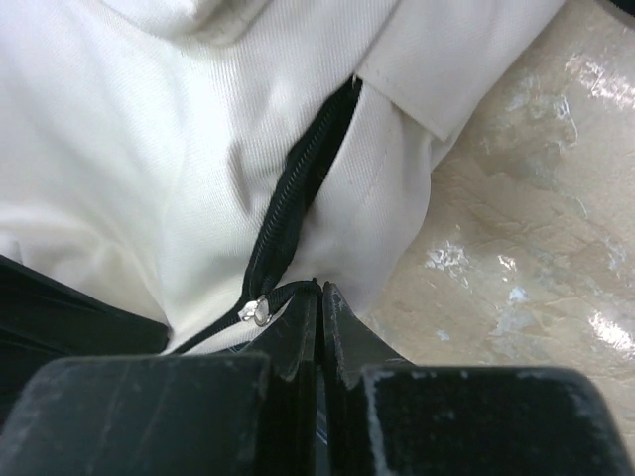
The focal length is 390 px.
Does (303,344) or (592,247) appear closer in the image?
(303,344)

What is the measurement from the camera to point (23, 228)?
0.225m

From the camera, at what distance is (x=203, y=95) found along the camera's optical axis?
0.114 meters

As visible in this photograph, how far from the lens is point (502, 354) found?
235 millimetres

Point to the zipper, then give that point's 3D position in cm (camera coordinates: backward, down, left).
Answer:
(298, 188), at (-12.0, -1.7, 0.8)

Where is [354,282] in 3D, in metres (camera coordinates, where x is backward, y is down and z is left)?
(-0.160, 0.015, -0.012)

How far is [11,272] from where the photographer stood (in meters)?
0.154

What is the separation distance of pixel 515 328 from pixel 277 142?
0.186m

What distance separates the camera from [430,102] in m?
0.135

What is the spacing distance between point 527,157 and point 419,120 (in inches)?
3.99

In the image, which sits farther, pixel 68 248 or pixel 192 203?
pixel 68 248

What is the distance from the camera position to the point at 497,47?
0.471ft

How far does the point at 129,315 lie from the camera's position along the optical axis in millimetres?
177

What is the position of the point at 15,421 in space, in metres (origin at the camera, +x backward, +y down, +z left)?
(-0.031, 0.014, 0.025)

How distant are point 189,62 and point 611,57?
186 millimetres

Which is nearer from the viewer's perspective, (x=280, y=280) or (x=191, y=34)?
(x=191, y=34)

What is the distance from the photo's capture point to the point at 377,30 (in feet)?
0.377

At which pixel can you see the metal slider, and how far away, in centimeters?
(255, 312), 13.7 centimeters
